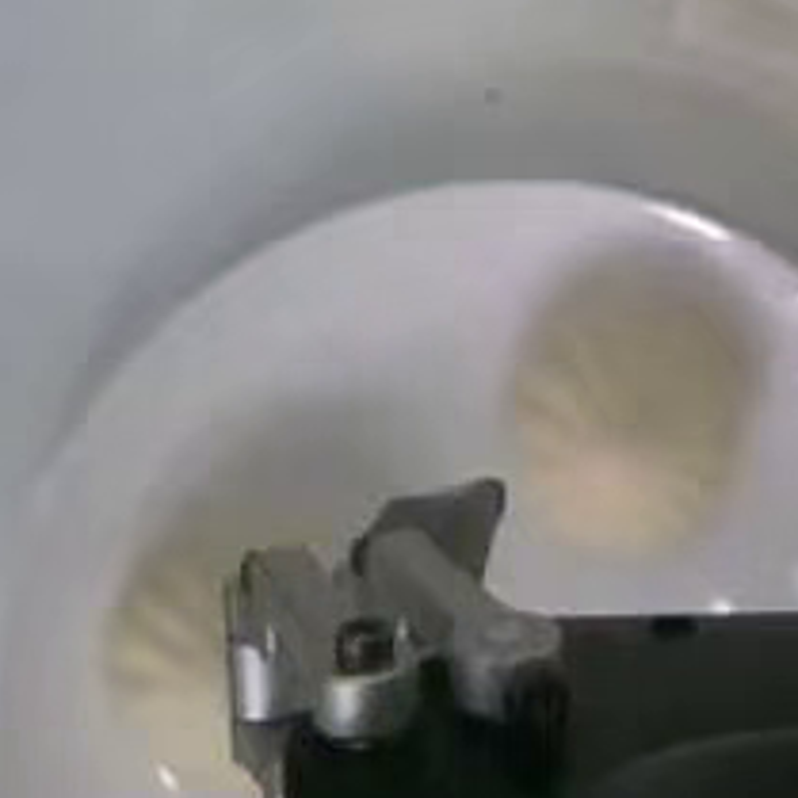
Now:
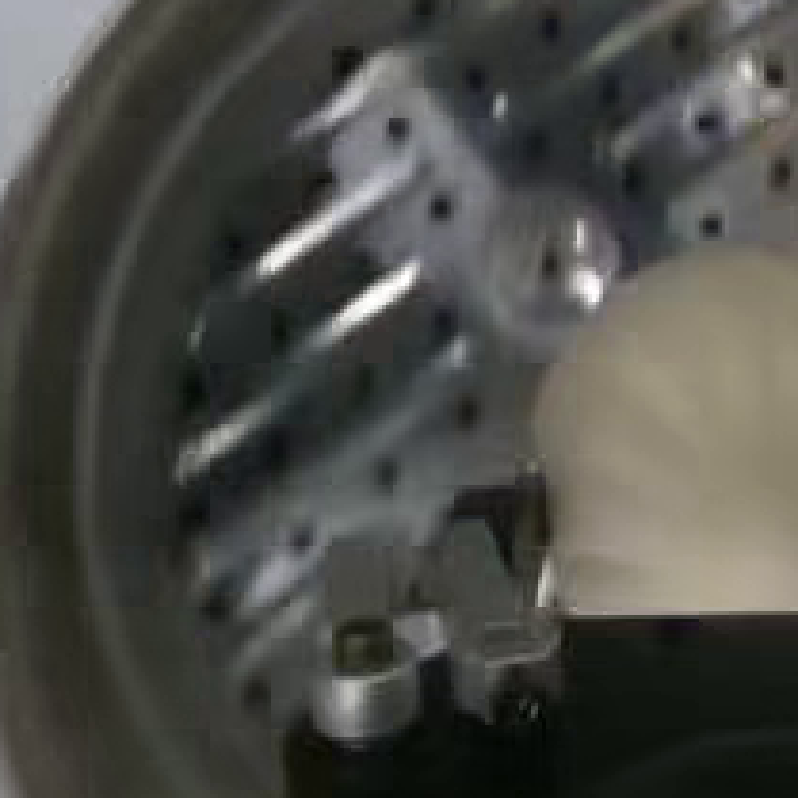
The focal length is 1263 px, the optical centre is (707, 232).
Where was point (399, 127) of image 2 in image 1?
out of view
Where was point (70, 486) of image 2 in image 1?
out of view
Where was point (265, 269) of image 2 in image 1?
out of view
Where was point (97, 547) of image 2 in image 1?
out of view
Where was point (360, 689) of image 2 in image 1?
on the gripper
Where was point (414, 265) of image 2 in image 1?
out of view
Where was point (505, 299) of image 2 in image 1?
out of view
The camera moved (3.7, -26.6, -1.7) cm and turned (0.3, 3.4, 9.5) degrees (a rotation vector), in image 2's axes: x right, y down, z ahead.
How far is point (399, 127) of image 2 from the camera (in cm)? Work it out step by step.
Same point in image 1: out of view, so can't triangulate
Depth by eye ≈ 32.5 cm
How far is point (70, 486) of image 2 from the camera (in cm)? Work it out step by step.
Same point in image 1: out of view, so can't triangulate
Depth by eye ≈ 27.8 cm
